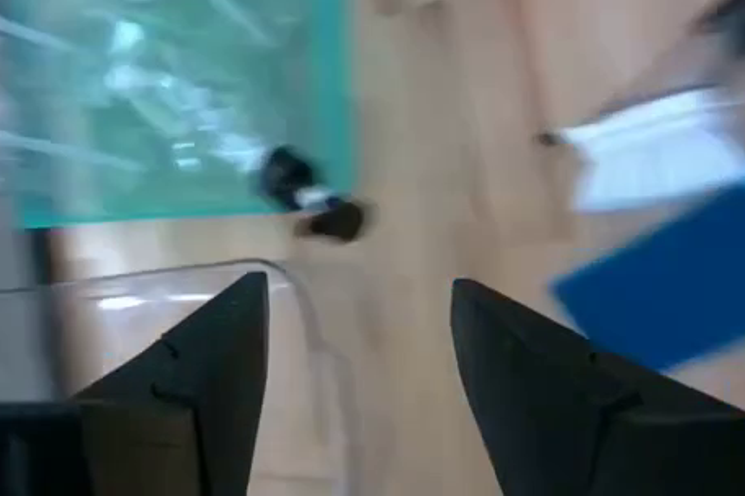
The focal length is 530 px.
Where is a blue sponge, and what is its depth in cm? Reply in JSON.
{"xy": [713, 281], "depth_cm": 25.6}
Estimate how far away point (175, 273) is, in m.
0.402
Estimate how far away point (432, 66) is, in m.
0.325
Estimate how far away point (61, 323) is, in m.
0.449
